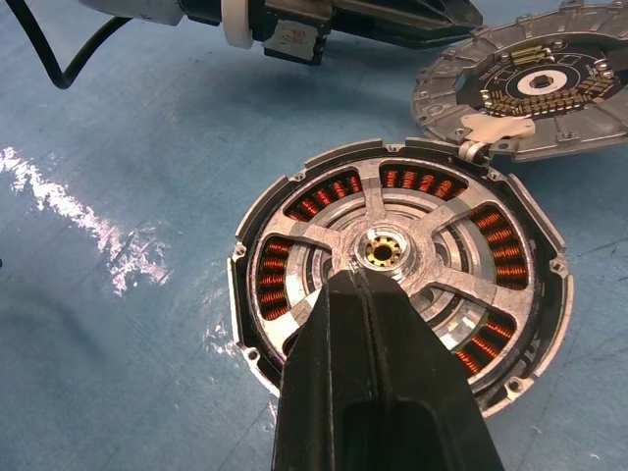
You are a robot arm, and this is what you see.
Where along the depth axis is the motor housing seen at (268, 278), counting from the camera in inches? Return JSON.
Answer: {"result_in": 4.7}
What's the range from the camera to the lid seen at (535, 84) in inches? Return JSON.
Answer: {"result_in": 5.5}
In three-dimensional space, how far apart are the motor housing seen at (268, 278) and the surface at (445, 295) in inches? Return JSON.
Answer: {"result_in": 2.1}
The surface at (15, 410) from the lid seen at (535, 84), distance in inches? Return JSON.
Answer: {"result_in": 9.2}
Measure the surface at (98, 154) to the spoked rotor seen at (383, 250), straight line. Give it in inches. Return JSON.
Answer: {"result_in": 7.4}
Estimate how far from the lens the spoked rotor seen at (383, 250) is. Give it in inches. Return JSON.
Answer: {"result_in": 4.5}
